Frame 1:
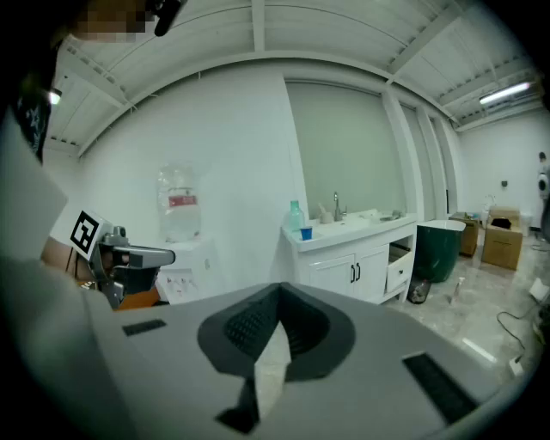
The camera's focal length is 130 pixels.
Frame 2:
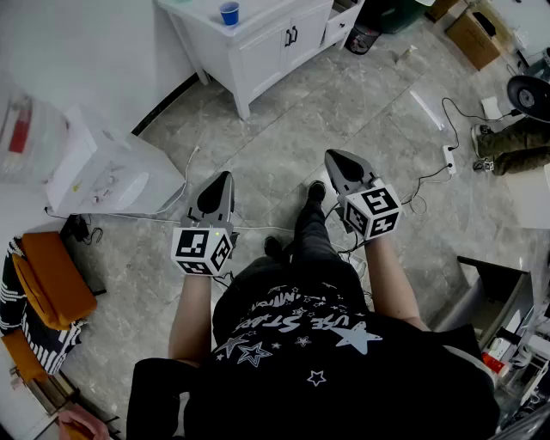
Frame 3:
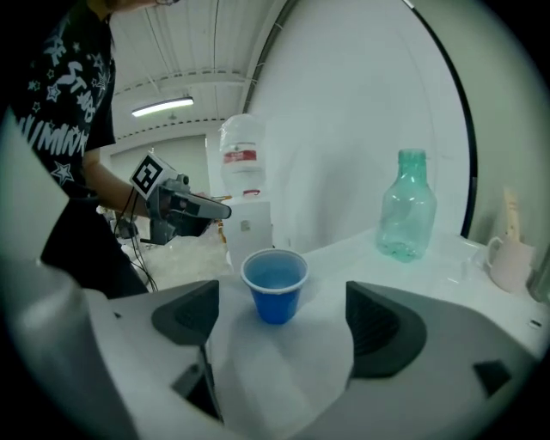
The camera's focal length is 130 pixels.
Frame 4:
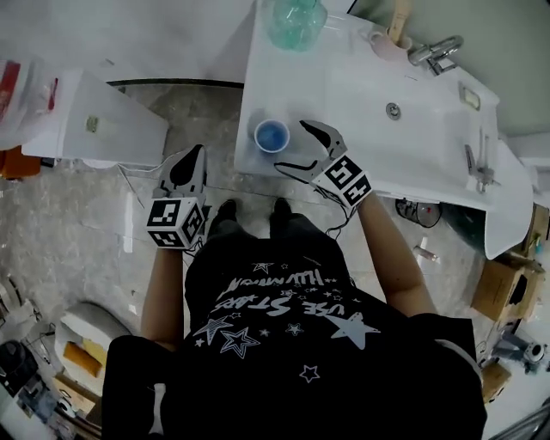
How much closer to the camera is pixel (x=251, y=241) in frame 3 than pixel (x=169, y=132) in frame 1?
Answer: 23 cm
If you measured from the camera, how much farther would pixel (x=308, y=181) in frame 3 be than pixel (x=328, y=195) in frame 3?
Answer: 16 cm
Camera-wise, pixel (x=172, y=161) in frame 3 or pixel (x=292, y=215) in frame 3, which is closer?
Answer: pixel (x=292, y=215) in frame 3
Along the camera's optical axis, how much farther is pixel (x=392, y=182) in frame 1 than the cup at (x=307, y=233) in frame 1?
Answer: 73 cm
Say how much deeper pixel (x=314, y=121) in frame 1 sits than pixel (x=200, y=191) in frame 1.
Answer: 19 cm
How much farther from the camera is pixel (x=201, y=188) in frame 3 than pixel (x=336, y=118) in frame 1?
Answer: 206 cm
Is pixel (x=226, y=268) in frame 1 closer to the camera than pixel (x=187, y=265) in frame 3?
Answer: yes
